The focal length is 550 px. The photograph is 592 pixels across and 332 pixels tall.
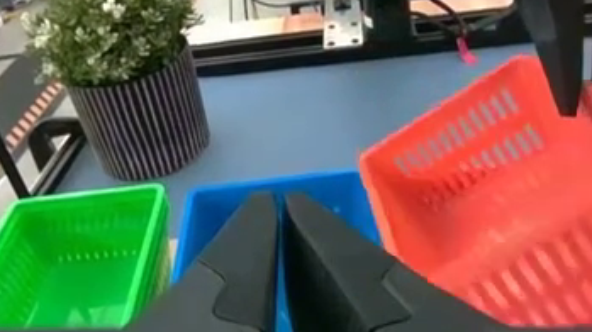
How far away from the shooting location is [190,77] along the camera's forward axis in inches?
21.42

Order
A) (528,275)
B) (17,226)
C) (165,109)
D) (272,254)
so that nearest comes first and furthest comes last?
(272,254) → (528,275) → (17,226) → (165,109)

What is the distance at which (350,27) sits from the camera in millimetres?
732

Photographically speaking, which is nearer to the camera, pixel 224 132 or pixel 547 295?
pixel 547 295

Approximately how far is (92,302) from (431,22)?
529 millimetres

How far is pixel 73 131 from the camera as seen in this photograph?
0.606m

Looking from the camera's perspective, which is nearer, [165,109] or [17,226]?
[17,226]

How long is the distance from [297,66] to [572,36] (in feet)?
1.575

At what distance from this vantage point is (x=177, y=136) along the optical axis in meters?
0.546

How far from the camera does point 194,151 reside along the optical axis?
572mm

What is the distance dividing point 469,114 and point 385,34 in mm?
402

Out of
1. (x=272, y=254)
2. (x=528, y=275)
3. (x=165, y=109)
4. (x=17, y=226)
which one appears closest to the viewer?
(x=272, y=254)

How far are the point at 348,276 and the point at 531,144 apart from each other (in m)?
0.261

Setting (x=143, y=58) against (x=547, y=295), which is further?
(x=143, y=58)

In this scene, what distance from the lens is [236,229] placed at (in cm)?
8.5

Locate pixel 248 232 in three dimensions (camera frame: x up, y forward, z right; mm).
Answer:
(-10, 84, -7)

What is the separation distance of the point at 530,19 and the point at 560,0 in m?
0.016

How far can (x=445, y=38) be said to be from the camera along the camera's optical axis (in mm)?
683

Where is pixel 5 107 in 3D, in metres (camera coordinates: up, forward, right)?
(0.269, 2.417, -1.358)

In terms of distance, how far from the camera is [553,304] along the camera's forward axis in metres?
0.213

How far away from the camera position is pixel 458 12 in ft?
2.389

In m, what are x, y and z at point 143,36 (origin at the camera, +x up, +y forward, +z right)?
(0.117, 0.479, -0.139)

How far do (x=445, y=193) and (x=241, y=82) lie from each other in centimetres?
42.2
